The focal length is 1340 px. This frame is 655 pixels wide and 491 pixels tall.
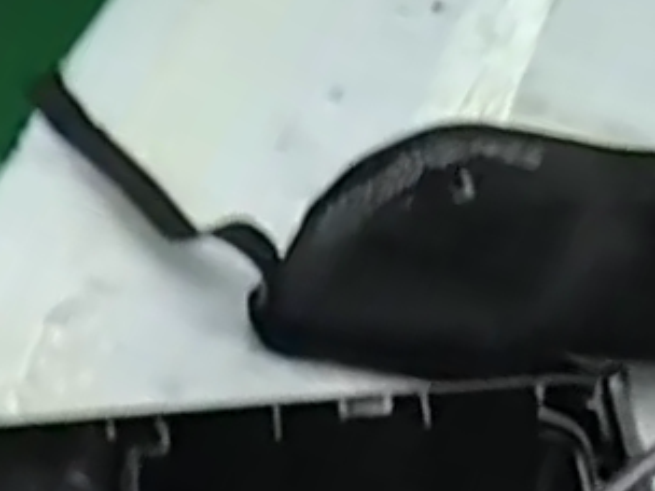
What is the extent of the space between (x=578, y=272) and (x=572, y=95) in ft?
1.04

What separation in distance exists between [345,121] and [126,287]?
0.19 metres

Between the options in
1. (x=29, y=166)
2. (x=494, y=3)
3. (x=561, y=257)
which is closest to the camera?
(x=561, y=257)

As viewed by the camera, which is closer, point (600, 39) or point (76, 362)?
point (76, 362)

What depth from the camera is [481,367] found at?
0.65 meters

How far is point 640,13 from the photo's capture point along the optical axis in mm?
960

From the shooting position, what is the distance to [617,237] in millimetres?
631

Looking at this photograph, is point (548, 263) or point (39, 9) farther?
point (39, 9)

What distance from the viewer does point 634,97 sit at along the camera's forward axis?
916 millimetres

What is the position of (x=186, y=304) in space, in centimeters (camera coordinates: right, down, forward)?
(-7.1, 3.0, 67.2)

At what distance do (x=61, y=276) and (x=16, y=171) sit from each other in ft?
0.27

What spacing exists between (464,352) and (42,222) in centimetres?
23.0

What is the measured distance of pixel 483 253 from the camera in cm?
64.7

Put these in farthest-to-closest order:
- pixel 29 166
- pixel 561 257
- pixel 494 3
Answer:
pixel 494 3 > pixel 29 166 > pixel 561 257

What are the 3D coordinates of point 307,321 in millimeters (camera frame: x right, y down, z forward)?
(-10, 37, 648)

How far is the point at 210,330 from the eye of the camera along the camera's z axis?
2.173ft

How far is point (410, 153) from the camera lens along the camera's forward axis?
2.341 feet

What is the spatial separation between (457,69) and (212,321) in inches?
10.84

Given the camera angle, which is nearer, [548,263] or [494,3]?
[548,263]

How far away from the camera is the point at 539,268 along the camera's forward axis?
64.3 cm

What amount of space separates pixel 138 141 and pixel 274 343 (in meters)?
0.16

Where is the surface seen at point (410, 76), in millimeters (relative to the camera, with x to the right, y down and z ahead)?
(51, -105, 836)

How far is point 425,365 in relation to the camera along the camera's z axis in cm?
64.9
